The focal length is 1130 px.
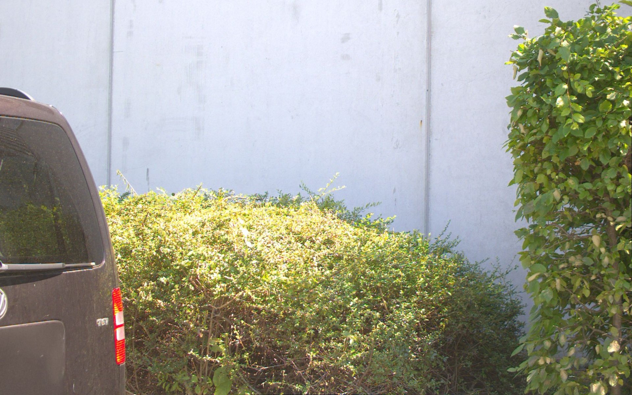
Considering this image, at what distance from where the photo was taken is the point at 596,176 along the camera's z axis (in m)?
4.49

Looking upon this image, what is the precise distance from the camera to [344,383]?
16.2 ft

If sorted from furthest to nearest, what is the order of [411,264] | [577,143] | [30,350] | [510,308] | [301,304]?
[510,308], [411,264], [301,304], [577,143], [30,350]

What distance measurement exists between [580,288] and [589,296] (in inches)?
6.9

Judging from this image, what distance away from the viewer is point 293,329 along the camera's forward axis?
4.95m

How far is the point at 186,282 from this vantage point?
5271 mm

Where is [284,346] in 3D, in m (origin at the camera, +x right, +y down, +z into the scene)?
(-0.13, 0.68, 5.02)

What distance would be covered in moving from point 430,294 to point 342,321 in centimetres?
47

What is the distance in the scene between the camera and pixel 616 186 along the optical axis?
4.50 metres

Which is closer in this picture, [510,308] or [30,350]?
[30,350]

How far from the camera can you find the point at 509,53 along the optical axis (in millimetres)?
7144

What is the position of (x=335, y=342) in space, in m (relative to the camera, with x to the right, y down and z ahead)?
(0.09, 0.65, 4.97)

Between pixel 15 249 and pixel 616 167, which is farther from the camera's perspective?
pixel 616 167

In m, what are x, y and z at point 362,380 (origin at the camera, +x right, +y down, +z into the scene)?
(0.21, 0.81, 4.90)

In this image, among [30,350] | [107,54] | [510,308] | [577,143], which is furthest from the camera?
[107,54]

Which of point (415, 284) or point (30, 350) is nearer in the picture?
point (30, 350)

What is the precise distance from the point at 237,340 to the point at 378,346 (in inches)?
28.5

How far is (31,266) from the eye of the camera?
3885 mm

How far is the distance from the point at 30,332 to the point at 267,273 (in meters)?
1.44

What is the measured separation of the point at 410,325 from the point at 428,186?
2.58m

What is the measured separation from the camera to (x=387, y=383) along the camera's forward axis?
4.84 m

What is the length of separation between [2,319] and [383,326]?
181 centimetres

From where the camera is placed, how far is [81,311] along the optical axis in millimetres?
4071
